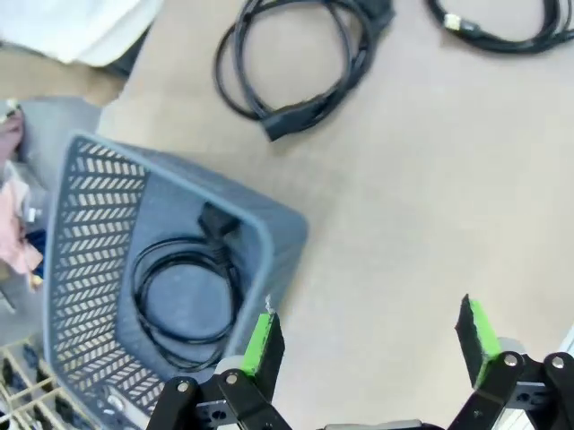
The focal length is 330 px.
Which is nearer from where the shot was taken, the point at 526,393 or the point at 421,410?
the point at 526,393

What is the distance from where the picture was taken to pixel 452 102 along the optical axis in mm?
256

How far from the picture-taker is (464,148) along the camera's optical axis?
257 mm

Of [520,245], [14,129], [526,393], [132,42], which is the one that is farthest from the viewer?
[14,129]

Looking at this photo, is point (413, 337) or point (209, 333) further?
point (209, 333)

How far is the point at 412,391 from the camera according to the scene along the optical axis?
289 millimetres

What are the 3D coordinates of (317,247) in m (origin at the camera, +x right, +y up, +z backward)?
(0.028, -0.026, -0.308)

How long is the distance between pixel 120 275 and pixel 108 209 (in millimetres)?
105

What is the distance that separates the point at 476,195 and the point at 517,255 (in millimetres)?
71

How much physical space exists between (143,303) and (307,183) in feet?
0.831

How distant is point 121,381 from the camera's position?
346 mm

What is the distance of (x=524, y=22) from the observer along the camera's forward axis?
0.217 metres

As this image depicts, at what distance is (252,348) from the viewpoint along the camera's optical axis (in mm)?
121

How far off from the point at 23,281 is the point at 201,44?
2.823m

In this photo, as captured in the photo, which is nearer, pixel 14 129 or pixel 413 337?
pixel 413 337

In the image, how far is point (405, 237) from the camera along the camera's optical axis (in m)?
0.281

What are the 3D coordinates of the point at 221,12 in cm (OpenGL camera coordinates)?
(-7.7, 24.0, -31.8)

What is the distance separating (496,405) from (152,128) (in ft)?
1.320

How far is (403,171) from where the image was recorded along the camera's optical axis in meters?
0.277

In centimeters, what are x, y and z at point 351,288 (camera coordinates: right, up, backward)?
(6.0, -6.5, -30.1)

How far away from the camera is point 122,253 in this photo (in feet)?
1.207

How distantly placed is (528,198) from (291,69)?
0.855ft

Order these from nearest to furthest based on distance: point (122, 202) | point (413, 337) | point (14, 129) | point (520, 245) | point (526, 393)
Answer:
1. point (526, 393)
2. point (520, 245)
3. point (413, 337)
4. point (122, 202)
5. point (14, 129)
